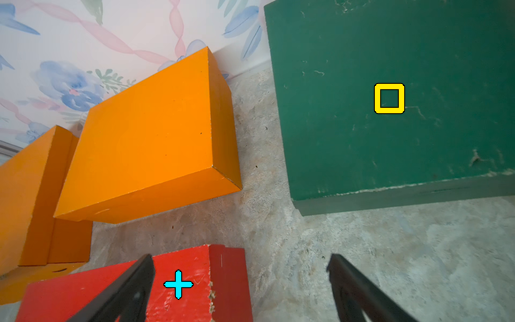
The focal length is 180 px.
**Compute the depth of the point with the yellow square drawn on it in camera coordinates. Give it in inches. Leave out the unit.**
7.7

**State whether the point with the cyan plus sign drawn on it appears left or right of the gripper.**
left

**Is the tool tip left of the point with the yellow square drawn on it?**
yep

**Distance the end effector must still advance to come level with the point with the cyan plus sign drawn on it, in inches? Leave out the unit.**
2.3

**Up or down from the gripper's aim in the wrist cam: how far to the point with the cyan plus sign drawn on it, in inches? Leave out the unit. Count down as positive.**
4.4

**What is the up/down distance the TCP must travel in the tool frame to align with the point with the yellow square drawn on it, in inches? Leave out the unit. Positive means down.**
-2.3

